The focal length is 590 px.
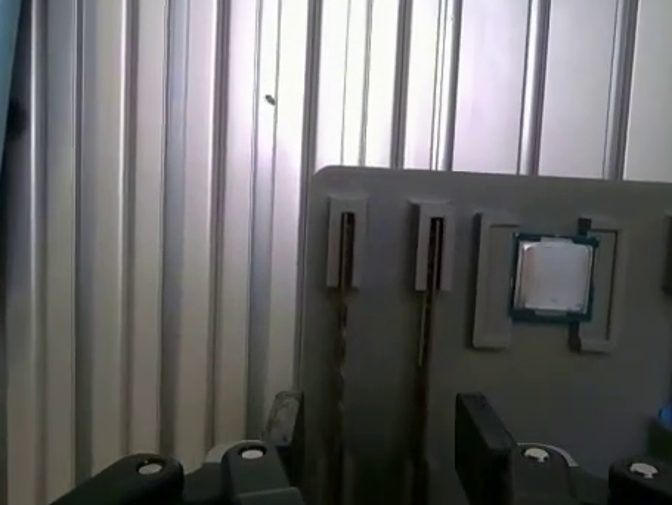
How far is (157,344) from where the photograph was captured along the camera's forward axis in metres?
0.27

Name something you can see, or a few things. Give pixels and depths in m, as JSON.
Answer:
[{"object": "grey holder plate", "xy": [381, 204], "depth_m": 0.253}, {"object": "square silver processor chip", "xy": [554, 275], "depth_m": 0.248}]

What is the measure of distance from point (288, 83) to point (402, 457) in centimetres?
17.5

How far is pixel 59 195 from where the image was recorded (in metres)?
0.26

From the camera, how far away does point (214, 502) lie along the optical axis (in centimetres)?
10.4

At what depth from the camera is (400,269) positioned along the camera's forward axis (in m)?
0.26

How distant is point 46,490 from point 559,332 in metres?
0.25

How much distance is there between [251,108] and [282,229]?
0.06 meters

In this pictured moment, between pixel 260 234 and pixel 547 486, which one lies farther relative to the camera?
pixel 260 234

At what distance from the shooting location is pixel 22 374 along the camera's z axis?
26.9 centimetres

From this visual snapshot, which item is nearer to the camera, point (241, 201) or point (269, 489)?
point (269, 489)

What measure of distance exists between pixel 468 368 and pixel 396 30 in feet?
0.50

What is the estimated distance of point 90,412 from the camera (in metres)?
0.27

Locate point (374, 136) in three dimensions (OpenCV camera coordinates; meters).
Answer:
(0.017, -0.052, 0.260)

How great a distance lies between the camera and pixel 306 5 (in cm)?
25.4

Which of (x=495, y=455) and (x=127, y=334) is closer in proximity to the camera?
(x=495, y=455)

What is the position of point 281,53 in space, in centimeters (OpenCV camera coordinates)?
(-2.4, -8.8, 25.6)

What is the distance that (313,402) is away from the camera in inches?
10.33
